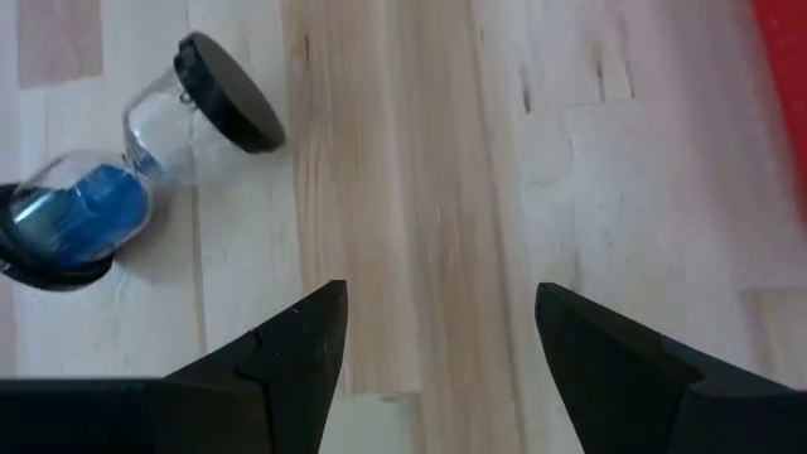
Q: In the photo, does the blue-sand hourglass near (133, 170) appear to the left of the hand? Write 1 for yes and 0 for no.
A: 1
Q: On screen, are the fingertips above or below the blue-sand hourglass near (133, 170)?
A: below
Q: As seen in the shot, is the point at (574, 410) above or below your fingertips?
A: below
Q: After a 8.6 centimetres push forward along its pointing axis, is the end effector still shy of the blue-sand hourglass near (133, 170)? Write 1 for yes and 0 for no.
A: 0
